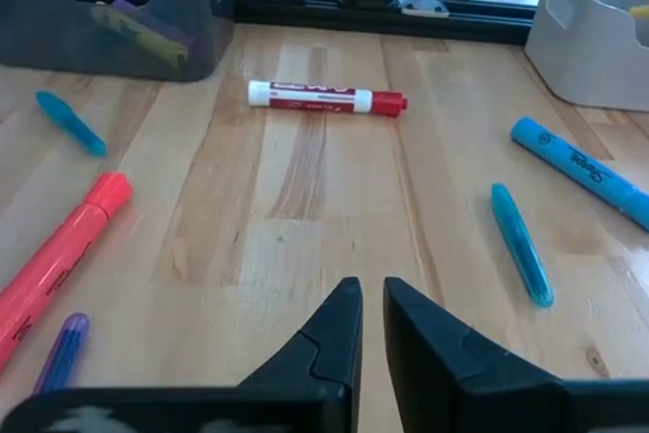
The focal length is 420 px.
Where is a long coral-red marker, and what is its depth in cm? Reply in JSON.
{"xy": [37, 279], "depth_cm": 18.7}
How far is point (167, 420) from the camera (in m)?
0.035
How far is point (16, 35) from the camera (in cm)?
30.7
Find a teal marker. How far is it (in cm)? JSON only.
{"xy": [521, 242], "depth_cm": 23.5}
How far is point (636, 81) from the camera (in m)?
0.345
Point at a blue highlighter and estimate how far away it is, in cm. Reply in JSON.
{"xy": [593, 174], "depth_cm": 27.7}
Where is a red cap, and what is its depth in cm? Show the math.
Position in the image: (388, 103)
Endpoints: (372, 102), (407, 105)
Size in pixels = sqrt((407 - 372)^2 + (105 - 102)^2) = 35 px
Physical size: about 2.7 cm
Distance from the camera = focal length * physical size / size in pixels = 420 * 2.7 / 35 = 32.4 cm
